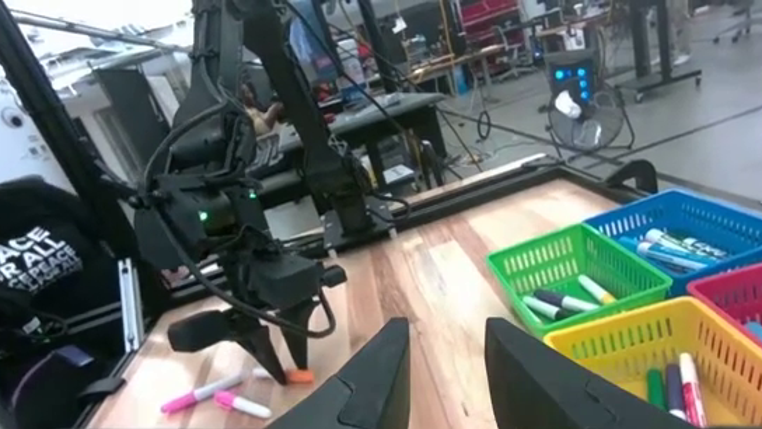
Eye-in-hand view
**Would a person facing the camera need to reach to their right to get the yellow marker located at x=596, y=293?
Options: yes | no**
no

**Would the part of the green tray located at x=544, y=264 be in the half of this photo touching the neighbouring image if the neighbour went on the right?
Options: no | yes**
yes

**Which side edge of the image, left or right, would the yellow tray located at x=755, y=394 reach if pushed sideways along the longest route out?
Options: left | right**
left

